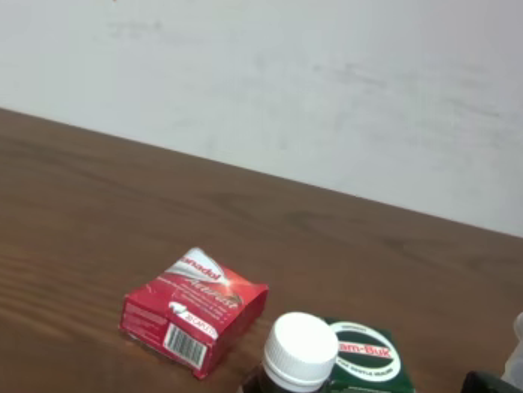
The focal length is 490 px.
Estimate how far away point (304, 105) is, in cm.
57.2
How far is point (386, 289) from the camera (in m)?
0.457
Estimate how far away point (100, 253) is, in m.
0.413
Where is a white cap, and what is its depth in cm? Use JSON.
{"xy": [304, 341], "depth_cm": 20.4}
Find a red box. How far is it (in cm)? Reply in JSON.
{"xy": [190, 311], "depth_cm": 31.8}
